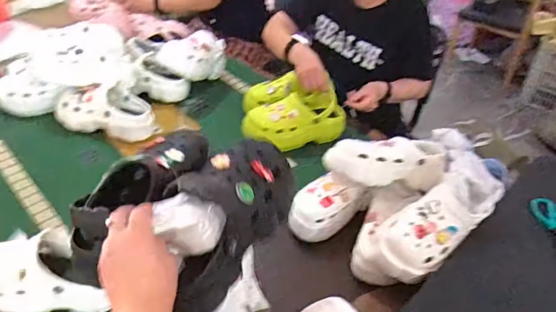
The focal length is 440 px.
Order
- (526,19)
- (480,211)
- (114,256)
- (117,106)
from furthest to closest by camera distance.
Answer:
(526,19) → (117,106) → (480,211) → (114,256)

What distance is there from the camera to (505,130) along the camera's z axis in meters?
2.49

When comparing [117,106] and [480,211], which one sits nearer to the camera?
[480,211]

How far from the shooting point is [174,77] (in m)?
1.21

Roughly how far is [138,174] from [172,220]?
20.1cm

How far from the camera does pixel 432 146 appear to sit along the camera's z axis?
35.14 inches

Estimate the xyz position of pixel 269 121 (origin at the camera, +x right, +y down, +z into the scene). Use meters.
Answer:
(-0.021, -0.086, 1.087)

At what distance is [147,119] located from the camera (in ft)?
3.68

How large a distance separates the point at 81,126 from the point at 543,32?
2230 millimetres

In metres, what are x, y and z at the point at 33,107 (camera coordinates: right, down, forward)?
(-0.632, -0.125, 1.140)

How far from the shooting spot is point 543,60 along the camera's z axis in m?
2.29

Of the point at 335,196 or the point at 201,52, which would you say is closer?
the point at 335,196

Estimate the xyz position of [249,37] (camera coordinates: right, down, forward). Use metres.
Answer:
(-0.111, -0.466, 1.731)

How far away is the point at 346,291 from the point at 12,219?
2.774ft

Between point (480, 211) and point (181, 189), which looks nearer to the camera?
point (181, 189)

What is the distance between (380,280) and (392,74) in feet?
2.44

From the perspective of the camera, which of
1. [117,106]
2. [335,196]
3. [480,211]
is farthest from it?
[117,106]

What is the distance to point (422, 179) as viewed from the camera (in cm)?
89.0

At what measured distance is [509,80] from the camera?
247.8 cm

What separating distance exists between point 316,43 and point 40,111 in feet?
2.62

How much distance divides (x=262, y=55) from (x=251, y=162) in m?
1.22

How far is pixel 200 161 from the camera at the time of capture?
2.066ft

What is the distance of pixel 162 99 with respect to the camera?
1221 mm
